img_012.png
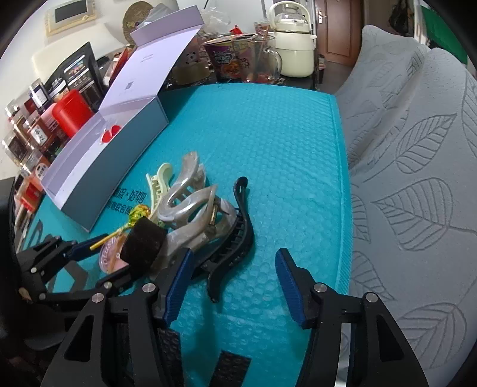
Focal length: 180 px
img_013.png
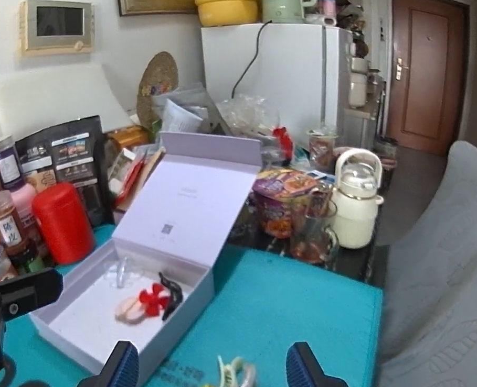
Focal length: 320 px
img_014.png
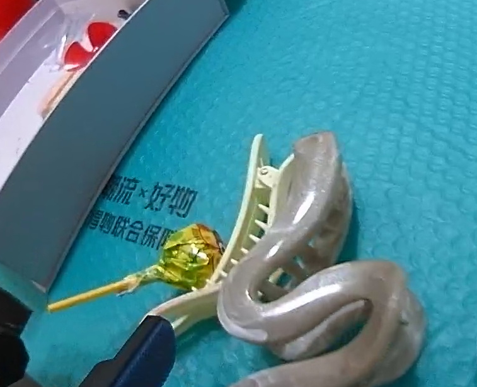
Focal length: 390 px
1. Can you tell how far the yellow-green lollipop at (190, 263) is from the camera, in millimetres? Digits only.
145
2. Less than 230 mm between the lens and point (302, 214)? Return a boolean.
true
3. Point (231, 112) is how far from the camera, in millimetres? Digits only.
206
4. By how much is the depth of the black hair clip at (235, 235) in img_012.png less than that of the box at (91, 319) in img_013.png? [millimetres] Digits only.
321
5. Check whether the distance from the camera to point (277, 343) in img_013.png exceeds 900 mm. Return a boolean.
false
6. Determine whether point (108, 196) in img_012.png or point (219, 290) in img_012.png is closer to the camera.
point (219, 290) in img_012.png
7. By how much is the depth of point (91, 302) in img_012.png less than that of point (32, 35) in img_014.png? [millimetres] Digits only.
284
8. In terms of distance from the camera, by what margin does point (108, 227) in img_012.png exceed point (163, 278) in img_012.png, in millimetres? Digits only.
105
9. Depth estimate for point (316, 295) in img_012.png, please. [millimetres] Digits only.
69
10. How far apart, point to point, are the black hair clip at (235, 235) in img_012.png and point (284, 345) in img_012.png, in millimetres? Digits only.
95
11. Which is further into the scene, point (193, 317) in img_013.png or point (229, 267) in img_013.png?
point (229, 267) in img_013.png
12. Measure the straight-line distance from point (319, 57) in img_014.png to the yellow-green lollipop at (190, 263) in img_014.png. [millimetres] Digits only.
132
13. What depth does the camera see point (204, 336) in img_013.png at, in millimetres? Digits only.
433
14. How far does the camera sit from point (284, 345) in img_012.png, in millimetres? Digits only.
101
